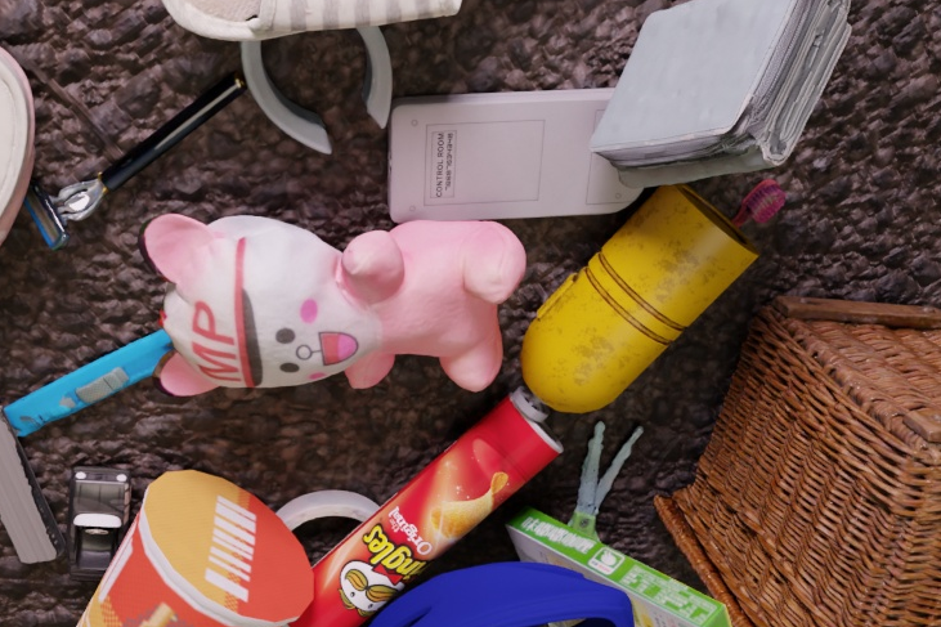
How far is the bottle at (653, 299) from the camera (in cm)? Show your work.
Edge pixels: (717, 210), (533, 395)
Actual size across the view ≈ 15.8 cm
Size in the image = √((717 − 533)² + (395 − 210)²) = 261 px
Focal length ≈ 1180 px
Distance = focal length × actual size / size in the image = 1180 × 15.8 / 261 = 71.4 cm
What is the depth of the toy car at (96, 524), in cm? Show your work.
Edge pixels: (100, 466), (96, 581)
Actual size across the view ≈ 7.6 cm
Size in the image = √((100 − 96)² + (581 − 466)²) = 115 px
Distance = focal length × actual size / size in the image = 1180 × 7.6 / 115 = 78.0 cm
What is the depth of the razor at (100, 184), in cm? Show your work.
Edge pixels: (44, 239), (239, 72)
Actual size across the view ≈ 14.4 cm
Size in the image = √((239 − 44)² + (239 − 72)²) = 257 px
Distance = focal length × actual size / size in the image = 1180 × 14.4 / 257 = 66.1 cm
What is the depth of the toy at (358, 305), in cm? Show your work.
Edge pixels: (148, 259), (527, 259)
Actual size across the view ≈ 21.8 cm
Size in the image = 527 − 148 = 379 px
Distance = focal length × actual size / size in the image = 1180 × 21.8 / 379 = 67.9 cm
